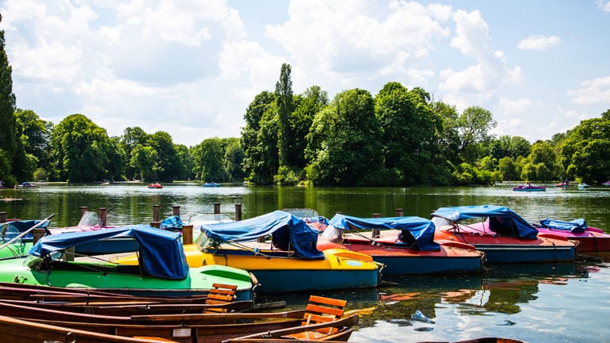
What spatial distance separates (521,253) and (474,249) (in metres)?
3.03

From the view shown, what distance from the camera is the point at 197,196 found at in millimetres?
67250

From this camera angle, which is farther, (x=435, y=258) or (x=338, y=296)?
(x=435, y=258)

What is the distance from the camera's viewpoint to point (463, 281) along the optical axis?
59.3 feet

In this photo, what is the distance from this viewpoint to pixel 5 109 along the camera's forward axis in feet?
225

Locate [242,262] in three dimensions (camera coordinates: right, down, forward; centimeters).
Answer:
(-207, 303, 1577)

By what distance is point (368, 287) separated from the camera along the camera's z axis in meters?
16.4

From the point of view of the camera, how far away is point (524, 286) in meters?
17.6

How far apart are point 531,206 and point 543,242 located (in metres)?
26.9

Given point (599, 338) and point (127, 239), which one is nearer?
point (599, 338)

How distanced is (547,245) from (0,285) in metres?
21.2

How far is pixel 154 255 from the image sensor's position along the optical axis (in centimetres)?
1297

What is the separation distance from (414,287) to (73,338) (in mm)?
12422

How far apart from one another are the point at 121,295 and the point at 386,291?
28.5 feet

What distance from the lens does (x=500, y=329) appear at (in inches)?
490

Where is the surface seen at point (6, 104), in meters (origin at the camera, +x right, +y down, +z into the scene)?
(-43.30, -9.78, 68.81)

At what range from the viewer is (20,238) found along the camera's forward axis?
17.4 meters

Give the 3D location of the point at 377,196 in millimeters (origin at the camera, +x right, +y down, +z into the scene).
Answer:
(8831, 3089, 57750)

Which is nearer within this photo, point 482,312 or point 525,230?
point 482,312

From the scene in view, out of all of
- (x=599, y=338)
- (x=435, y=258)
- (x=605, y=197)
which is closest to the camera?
(x=599, y=338)

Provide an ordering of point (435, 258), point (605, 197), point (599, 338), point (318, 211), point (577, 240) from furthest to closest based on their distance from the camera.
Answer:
point (605, 197) → point (318, 211) → point (577, 240) → point (435, 258) → point (599, 338)

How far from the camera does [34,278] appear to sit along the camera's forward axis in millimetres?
12398

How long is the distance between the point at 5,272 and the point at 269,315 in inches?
307
